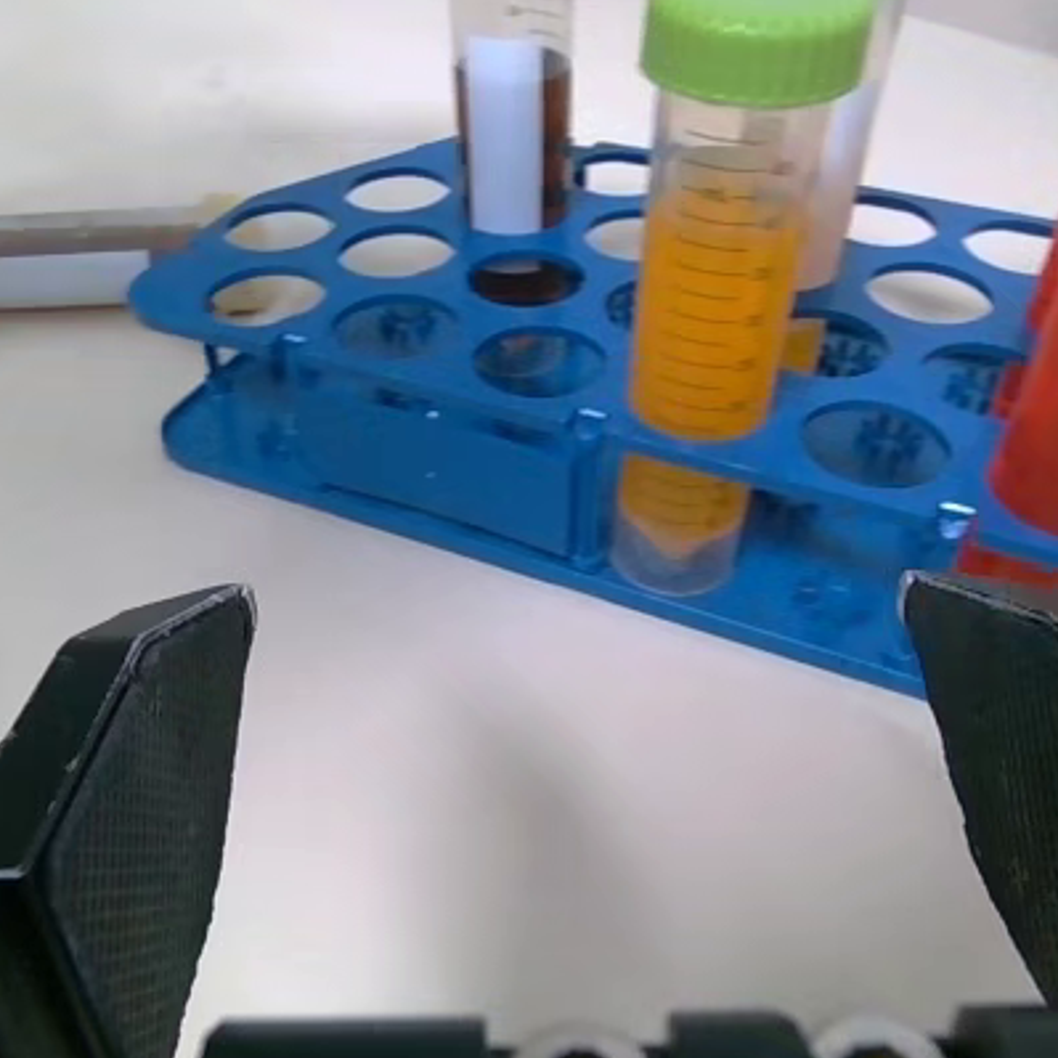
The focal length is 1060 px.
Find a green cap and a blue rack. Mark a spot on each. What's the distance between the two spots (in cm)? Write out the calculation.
Green cap: at (770, 41), depth ≈ 15.0 cm
Blue rack: at (433, 412), depth ≈ 22.7 cm
Difference across the image ≈ 6.5 cm
Depth difference = 22.7 - 15.0 = 7.7 cm
Straight-line distance = sqrt(difference across the image^2 + depth difference^2) = sqrt(6.5^2 + 7.7^2) = 10.1 cm
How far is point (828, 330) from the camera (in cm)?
23.9
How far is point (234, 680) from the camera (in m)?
0.100
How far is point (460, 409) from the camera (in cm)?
22.7
